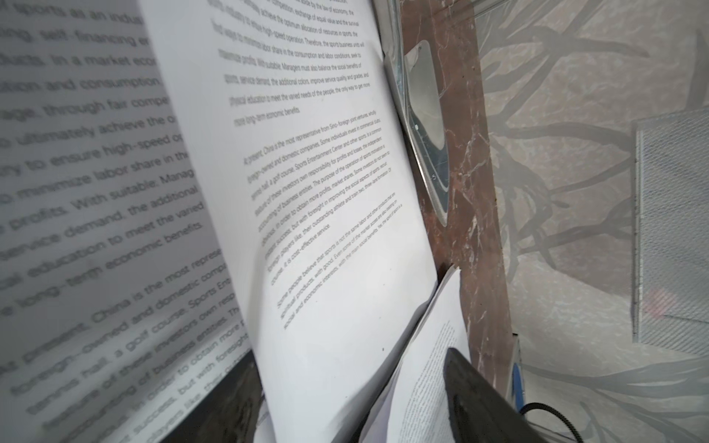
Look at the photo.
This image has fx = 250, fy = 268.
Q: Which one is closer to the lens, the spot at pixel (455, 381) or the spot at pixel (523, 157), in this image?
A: the spot at pixel (455, 381)
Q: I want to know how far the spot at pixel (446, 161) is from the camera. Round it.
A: ~0.26 m
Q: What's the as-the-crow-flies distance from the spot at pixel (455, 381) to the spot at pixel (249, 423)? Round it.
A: ~0.07 m
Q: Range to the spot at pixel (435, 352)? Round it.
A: ~0.25 m
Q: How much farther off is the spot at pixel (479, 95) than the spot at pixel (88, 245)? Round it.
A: ~0.38 m
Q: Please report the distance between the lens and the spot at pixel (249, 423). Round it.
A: ~0.08 m
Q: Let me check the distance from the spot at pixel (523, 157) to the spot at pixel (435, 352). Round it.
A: ~0.46 m
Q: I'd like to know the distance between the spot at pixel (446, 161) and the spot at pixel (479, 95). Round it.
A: ~0.29 m
